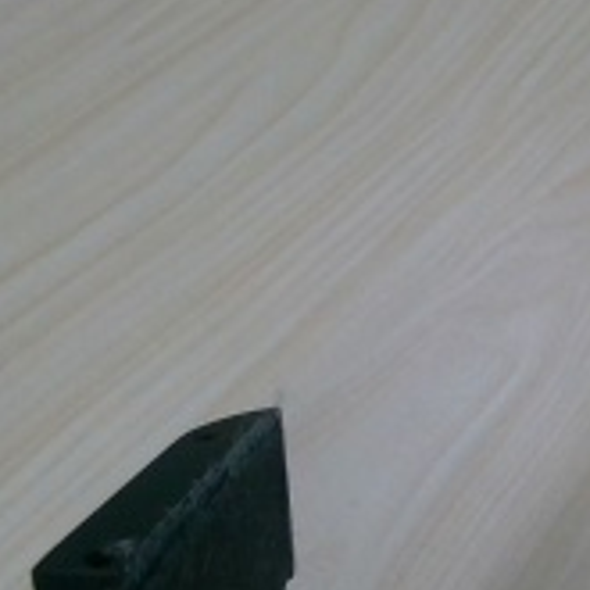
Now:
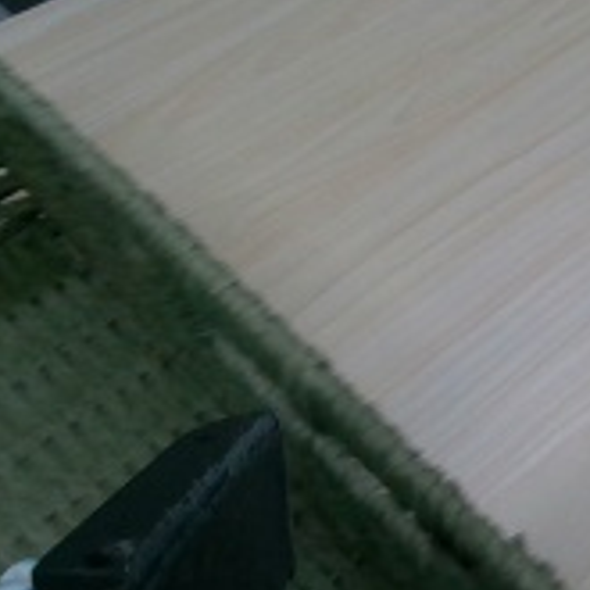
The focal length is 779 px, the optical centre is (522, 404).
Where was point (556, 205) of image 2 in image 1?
[103, 311]
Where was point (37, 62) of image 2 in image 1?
out of view
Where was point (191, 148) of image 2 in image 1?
out of view
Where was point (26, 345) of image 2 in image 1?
out of view
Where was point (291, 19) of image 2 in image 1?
out of view
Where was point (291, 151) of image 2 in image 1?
out of view
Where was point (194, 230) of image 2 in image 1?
out of view
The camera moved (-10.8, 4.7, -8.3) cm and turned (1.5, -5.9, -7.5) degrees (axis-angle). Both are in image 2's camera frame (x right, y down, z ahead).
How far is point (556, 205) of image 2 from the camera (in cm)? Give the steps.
Same point in image 1: (103, 311)
Lens distortion: small
Corrected for the turn = (103, 311) rotated by (-1.5, 5.9, 7.5) degrees = (216, 289)
Disparity in x = 216 − 556 = -340 px
Pixels from centre = 216 − 522 = -306 px
Depth = (focal length × move right − pixels from centre × move ahead) ÷ disparity = (779 × (-10.8) − (-306) × (-8.3)) ÷ (-340) = (-8413.2 − 2539.8) ÷ (-340) = -10953 ÷ (-340) = 32.2 cm
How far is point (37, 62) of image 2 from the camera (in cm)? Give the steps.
Same point in image 1: out of view, so can't triangulate
Depth by eye ≈ 34.8 cm
